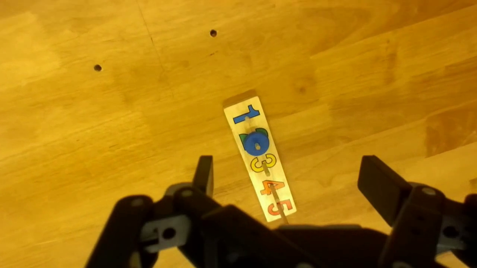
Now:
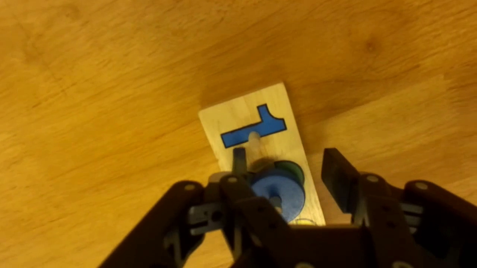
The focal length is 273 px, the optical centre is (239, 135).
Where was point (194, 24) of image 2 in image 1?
[235, 74]
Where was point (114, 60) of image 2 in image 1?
[198, 84]
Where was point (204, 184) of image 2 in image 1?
[227, 142]
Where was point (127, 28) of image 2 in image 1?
[207, 72]
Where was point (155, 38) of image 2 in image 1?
[218, 78]
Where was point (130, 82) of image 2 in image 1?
[203, 94]
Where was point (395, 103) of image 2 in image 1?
[309, 113]
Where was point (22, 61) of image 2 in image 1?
[157, 80]
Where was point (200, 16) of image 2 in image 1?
[238, 71]
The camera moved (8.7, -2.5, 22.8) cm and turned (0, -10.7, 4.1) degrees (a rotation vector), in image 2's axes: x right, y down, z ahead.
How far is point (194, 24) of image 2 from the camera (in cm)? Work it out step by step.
In image 1: (235, 74)
Lens distortion: small
With the camera's turn undone = (235, 74) rotated by (0, 10.7, -4.1) degrees = (282, 72)
Parallax in x = 282 - 194 = 88 px
Pixels from centre = 282 - 239 = 43 px
Depth = (focal length * move right - pixels from centre * move ahead) / parallax = (273 * 8.7 - 43 * 22.8) / 88 = (2375.1 - 980.4) / 88 = 1394.7 / 88 = 15.8 cm
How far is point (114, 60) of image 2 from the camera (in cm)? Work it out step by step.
In image 1: (198, 84)
Lens distortion: small
With the camera's turn undone = (198, 84) rotated by (0, 10.7, -4.1) degrees = (246, 86)
Parallax in x = 246 - 114 = 132 px
Pixels from centre = 246 - 239 = 7 px
Depth = (focal length * move right - pixels from centre * move ahead) / parallax = (273 * 8.7 - 7 * 22.8) / 132 = (2375.1 - 159.6) / 132 = 2215.5 / 132 = 16.8 cm
